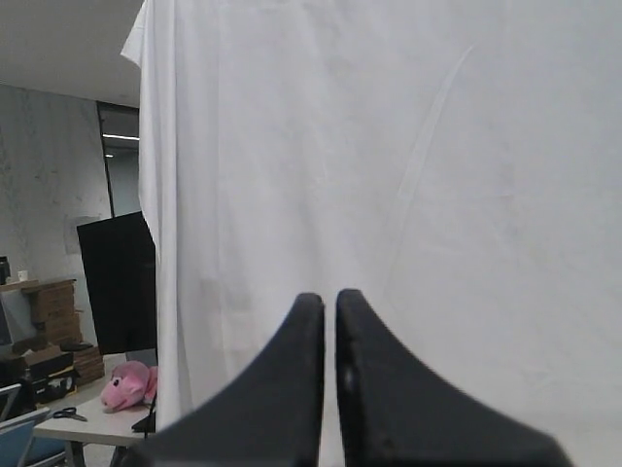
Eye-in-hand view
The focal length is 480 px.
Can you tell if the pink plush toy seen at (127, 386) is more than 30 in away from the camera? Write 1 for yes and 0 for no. 1
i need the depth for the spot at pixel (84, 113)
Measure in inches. About 185.3 in
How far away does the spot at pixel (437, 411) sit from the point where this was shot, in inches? About 2.5 in
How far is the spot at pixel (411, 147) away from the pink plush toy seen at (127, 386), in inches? About 39.4 in
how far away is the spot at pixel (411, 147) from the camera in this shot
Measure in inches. About 29.8 in
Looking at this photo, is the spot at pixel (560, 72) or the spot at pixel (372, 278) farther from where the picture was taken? The spot at pixel (372, 278)
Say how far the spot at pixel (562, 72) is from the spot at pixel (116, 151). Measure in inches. About 188.5 in
